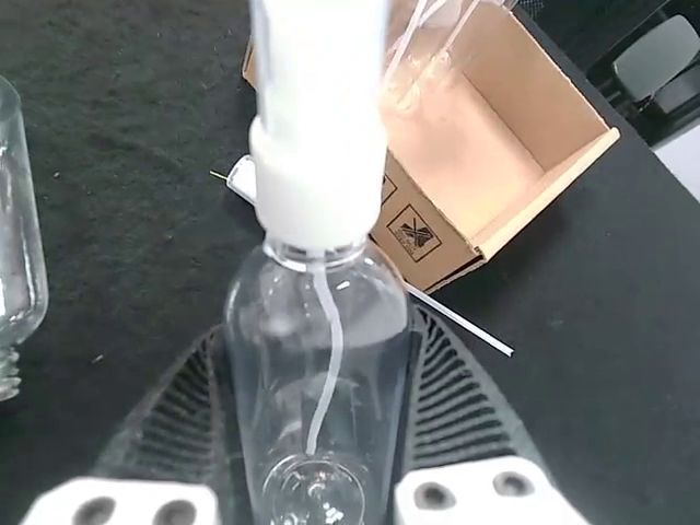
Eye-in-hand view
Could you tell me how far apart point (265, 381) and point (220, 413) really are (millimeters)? Somewhere around 11 millimeters.
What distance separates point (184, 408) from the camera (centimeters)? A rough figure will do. The depth is 9 centimeters.
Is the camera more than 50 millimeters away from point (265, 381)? yep
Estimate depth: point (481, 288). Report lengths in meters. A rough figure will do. That's 0.26 meters.
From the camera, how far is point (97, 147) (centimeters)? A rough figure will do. Estimated at 21 centimeters.
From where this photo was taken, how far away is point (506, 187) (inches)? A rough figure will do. Roughly 12 inches from the viewpoint.
